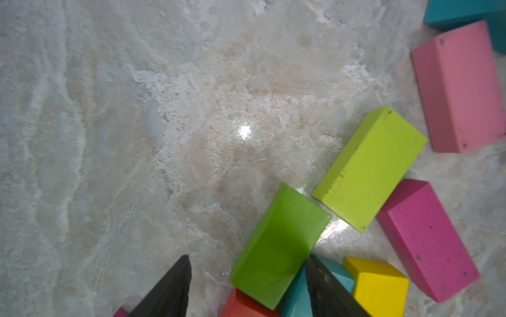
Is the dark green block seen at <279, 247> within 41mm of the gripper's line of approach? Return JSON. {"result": true}
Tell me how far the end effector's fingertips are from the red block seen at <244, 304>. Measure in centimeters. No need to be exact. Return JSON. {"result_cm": 3}
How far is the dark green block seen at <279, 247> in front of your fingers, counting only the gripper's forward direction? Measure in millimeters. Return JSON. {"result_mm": 6}
